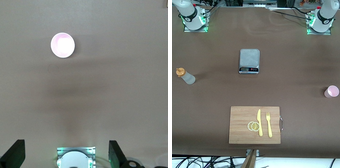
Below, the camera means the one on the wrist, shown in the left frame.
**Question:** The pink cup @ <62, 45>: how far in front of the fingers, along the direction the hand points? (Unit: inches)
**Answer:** 14.0 inches

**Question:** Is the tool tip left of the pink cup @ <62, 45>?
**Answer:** no

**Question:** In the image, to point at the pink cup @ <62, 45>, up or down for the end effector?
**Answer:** up

